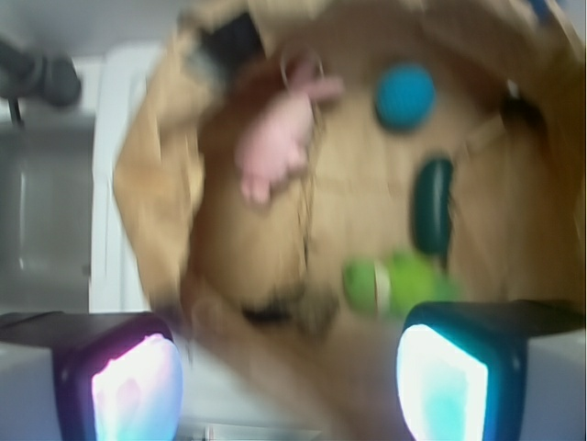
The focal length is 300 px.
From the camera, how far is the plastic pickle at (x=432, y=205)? 0.206m
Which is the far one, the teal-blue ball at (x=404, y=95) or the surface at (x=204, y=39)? the teal-blue ball at (x=404, y=95)
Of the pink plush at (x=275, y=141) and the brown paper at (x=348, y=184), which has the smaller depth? the pink plush
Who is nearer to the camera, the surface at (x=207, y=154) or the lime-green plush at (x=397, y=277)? the lime-green plush at (x=397, y=277)
